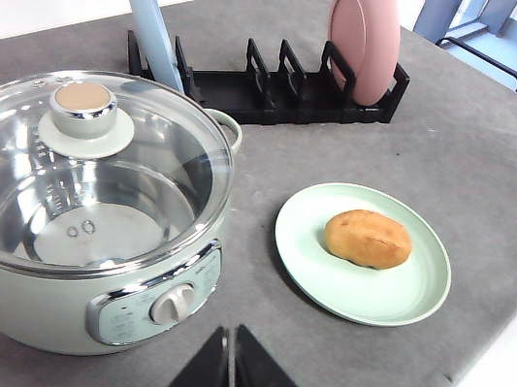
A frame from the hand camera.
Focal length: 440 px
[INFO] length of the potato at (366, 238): 95 mm
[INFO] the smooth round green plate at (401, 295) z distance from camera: 494 mm
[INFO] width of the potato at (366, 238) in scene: 62 mm
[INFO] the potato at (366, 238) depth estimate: 482 mm
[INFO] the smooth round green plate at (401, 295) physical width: 204 mm
